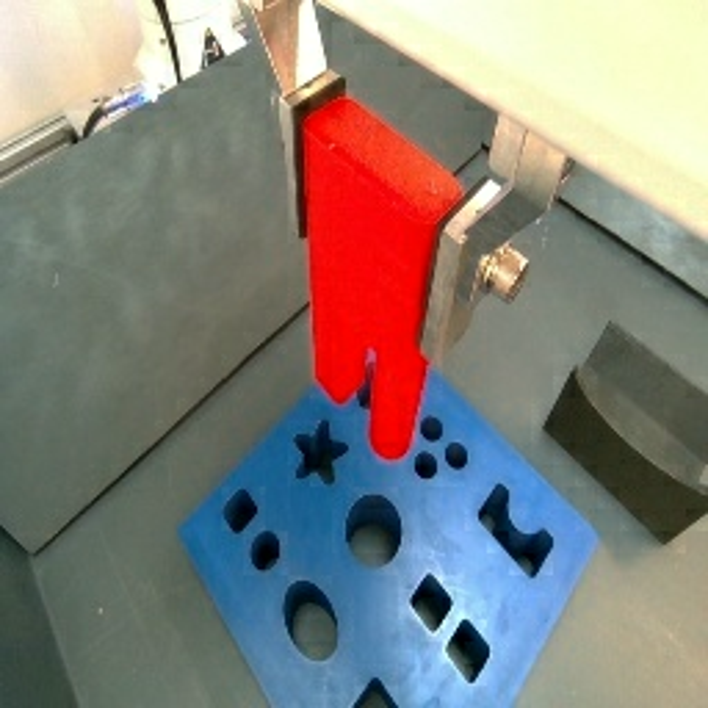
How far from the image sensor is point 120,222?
0.397m

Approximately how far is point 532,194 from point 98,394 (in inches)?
15.96

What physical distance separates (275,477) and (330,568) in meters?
0.073

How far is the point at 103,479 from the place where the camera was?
403 mm

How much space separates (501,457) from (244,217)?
0.308m

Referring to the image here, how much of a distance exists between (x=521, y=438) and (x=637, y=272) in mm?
241

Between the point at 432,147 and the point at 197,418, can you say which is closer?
the point at 197,418

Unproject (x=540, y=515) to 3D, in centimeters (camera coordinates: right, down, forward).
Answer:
(15.0, 9.2, 33.2)

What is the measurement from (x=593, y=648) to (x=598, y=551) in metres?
0.061

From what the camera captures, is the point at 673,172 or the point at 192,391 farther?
the point at 192,391

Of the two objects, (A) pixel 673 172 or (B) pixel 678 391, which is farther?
(B) pixel 678 391

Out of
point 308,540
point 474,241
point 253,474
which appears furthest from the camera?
point 253,474

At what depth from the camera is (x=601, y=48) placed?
64mm

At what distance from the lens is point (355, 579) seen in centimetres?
31.7

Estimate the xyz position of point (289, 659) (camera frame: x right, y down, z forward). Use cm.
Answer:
(-3.9, 15.5, 29.5)

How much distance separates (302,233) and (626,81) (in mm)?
114

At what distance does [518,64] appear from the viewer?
72mm

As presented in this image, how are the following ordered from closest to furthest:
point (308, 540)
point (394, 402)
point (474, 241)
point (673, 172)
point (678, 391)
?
point (673, 172) → point (474, 241) → point (394, 402) → point (308, 540) → point (678, 391)

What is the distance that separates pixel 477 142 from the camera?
0.636 m

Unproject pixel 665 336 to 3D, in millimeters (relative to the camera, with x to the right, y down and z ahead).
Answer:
(347, -17, 466)

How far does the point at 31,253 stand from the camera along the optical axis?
36.5 centimetres

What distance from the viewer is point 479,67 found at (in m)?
0.076

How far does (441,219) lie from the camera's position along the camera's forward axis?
11.8 centimetres
